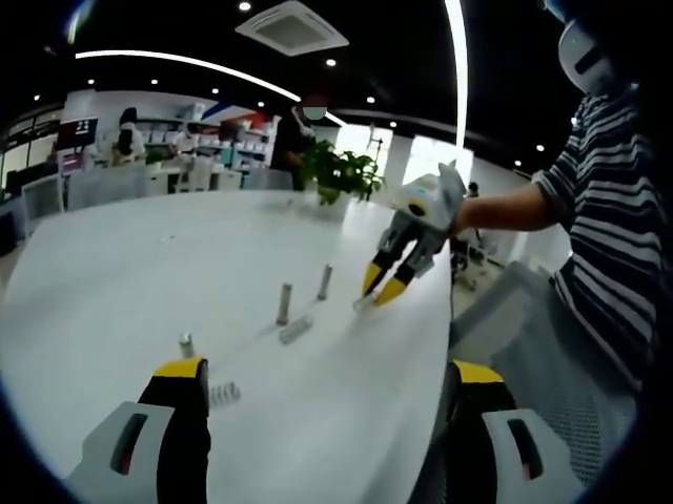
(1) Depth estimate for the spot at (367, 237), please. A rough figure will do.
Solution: 0.78 m
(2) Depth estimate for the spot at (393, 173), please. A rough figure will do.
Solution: 4.46 m
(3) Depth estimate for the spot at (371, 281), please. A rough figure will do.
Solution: 0.30 m
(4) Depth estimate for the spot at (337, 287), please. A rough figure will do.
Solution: 0.40 m
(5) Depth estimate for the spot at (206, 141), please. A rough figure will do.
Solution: 3.45 m
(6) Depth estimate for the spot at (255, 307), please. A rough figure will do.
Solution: 0.29 m
